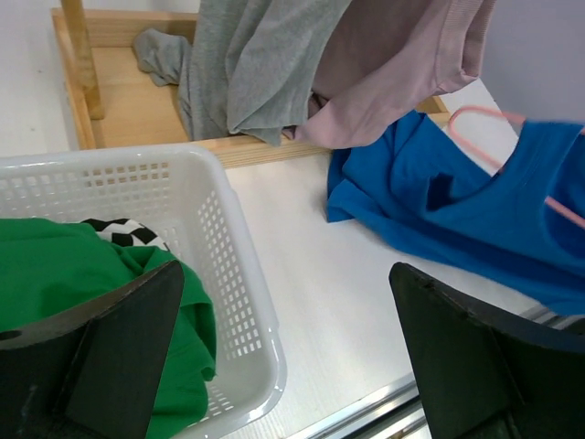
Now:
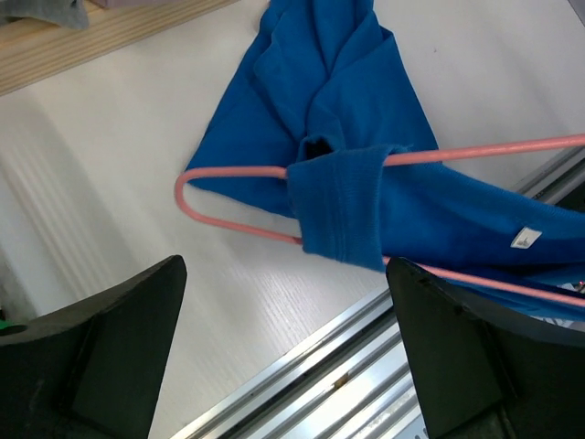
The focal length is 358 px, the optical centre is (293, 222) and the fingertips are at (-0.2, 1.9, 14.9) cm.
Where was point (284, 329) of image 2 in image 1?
[361, 379]
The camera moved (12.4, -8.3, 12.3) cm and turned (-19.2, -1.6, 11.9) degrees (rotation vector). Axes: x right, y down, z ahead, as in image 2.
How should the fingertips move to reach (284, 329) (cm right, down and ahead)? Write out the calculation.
In image 1: (361, 379)
Lens distortion: small
Corrected for the turn = (361, 379) rotated by (19.2, 1.6, -11.9) degrees = (383, 235)
Parallax in x = 383 - 284 = 99 px
Pixels from centre = 383 - 293 = 90 px
Depth = (focal length * move right - pixels from centre * move ahead) / parallax = (358 * 12.4 - 90 * 12.3) / 99 = (4439.2 - 1107) / 99 = 3332.2 / 99 = 33.7 cm
Right of the camera = (x - centre x) * depth / focal length = (284 - 293) * 33.7 / 358 = -0.8 cm
Down from the camera = (y - centre y) * depth / focal length = (329 - 222) * 33.7 / 358 = 10.1 cm
From the fingertips = (right, down, depth) - fingertips = (-0.8, 10.1, 33.7) - (-0.2, 1.9, 14.9) = (-0.6, 8.2, 18.8) cm
If I closed now, would that point be between the fingertips? no
